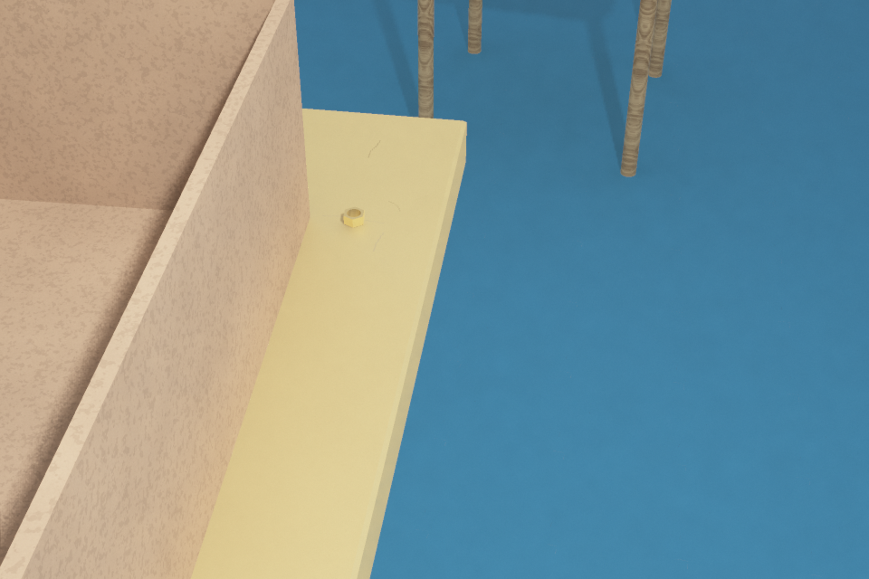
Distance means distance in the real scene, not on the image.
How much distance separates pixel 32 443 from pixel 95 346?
5.9 cm

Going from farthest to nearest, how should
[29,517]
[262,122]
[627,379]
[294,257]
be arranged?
[627,379] > [294,257] > [262,122] > [29,517]

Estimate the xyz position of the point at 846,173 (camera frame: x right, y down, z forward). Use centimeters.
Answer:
(74.7, -21.1, 221.3)

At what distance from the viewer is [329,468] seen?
47.7cm

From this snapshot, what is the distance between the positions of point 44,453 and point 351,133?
0.875 feet

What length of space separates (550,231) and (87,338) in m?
1.583

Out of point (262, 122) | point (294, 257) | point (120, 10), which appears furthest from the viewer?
point (294, 257)

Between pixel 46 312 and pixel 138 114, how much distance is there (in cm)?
10.3

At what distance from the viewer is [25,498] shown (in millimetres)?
460

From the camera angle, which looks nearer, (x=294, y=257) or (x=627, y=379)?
(x=294, y=257)

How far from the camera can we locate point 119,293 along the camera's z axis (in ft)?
1.825

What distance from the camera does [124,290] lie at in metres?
0.558

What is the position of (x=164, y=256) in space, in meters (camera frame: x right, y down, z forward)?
(-0.085, -0.010, 0.384)

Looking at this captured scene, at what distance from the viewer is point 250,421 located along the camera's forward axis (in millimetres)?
497

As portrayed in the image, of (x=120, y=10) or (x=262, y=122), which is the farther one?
(x=120, y=10)

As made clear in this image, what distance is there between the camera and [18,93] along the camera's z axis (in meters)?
0.575

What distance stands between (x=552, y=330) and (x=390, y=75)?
33.22 inches

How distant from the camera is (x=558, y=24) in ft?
8.765

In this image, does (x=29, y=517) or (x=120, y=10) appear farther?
(x=120, y=10)

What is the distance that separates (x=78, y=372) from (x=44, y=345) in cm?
2.5

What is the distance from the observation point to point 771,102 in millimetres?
2410

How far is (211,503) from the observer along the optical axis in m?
0.456

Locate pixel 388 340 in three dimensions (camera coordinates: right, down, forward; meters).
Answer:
(-0.020, 0.022, 0.536)
